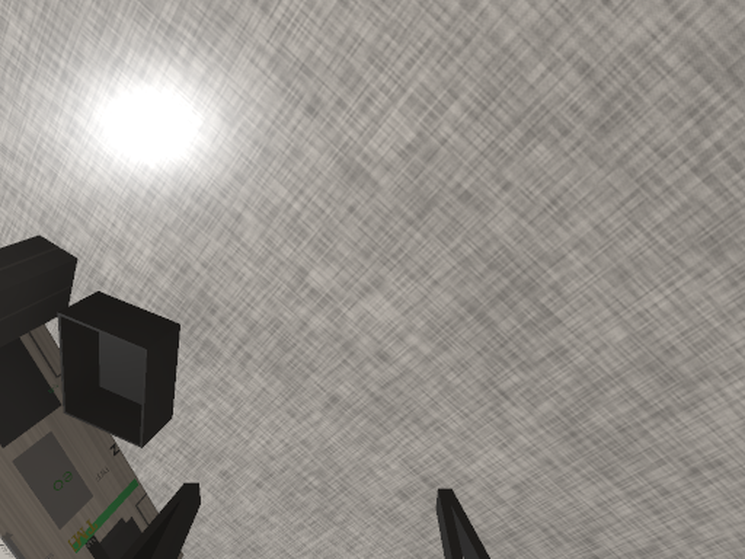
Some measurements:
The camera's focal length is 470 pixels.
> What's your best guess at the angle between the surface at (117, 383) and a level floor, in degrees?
approximately 0°
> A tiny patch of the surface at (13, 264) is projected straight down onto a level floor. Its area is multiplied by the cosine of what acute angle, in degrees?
approximately 90°
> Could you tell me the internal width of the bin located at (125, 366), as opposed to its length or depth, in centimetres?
approximately 5.1 cm
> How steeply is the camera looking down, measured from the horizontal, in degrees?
approximately 62°
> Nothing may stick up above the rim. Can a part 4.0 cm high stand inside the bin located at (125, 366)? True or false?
false
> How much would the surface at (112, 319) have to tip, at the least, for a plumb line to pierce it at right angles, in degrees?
approximately 90°
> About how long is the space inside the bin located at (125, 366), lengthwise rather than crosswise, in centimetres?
approximately 7.0 cm
